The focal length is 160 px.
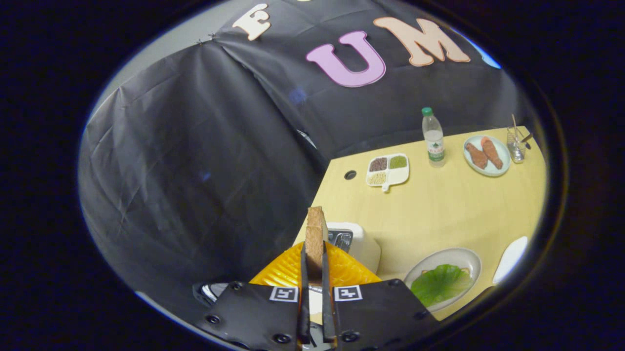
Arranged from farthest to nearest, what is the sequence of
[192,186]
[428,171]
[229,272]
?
[229,272], [192,186], [428,171]

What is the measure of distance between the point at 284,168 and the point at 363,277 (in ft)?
2.671

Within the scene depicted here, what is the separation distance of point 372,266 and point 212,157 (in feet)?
2.493

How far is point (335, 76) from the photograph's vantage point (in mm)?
583

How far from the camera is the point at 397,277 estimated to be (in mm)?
282

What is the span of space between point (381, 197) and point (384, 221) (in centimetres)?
10.5

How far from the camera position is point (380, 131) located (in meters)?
0.745

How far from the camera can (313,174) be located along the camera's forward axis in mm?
979

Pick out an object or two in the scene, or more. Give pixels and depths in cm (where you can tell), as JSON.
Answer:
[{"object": "white tray", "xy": [510, 258]}, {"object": "water bottle", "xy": [433, 139]}, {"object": "white toaster", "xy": [360, 243], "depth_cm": 25.2}, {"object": "grey oval plate", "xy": [461, 256]}, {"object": "glass", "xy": [516, 144]}, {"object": "wooden table", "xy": [439, 209], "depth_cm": 34.0}]

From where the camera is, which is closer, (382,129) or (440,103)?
(440,103)

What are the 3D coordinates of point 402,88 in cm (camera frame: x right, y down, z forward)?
(37.9, -47.3, 51.2)

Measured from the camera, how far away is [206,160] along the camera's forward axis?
1.941 feet

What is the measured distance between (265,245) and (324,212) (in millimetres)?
463

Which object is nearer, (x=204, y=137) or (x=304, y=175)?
(x=204, y=137)

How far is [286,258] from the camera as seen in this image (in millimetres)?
104

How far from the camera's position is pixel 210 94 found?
53.8 centimetres

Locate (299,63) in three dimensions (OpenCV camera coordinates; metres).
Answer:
(-0.084, -0.659, 0.561)

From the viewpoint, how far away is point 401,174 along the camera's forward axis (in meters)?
0.499
